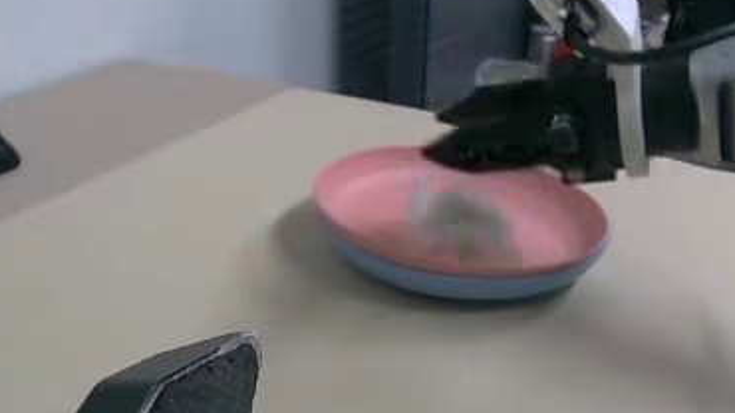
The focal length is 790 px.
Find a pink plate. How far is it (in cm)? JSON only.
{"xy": [368, 189], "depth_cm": 53.4}
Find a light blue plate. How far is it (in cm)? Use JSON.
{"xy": [422, 282], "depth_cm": 43.7}
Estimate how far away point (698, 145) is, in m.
0.39
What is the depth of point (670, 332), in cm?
44.1
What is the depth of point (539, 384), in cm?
38.7
